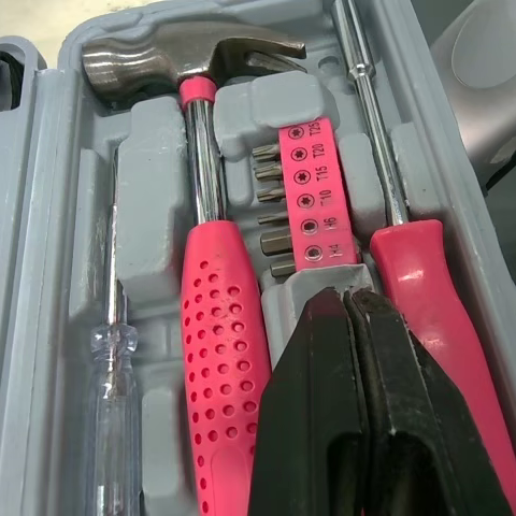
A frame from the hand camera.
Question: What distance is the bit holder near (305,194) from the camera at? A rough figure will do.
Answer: 12 centimetres

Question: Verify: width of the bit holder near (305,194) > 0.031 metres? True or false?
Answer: false

